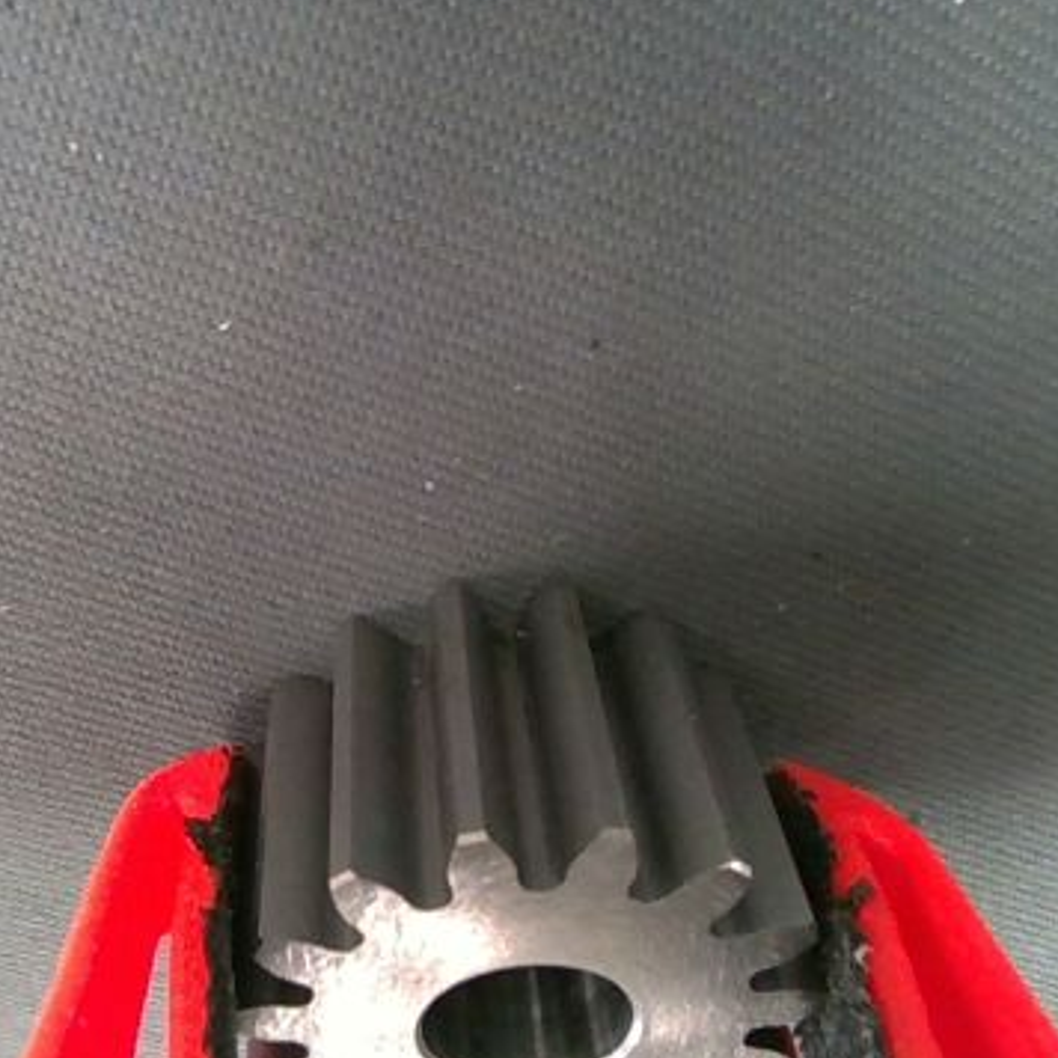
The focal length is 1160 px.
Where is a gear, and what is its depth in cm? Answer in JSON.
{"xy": [536, 913], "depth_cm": 7.3}
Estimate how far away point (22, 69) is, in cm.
6.5
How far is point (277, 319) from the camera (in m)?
0.075
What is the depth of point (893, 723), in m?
0.098
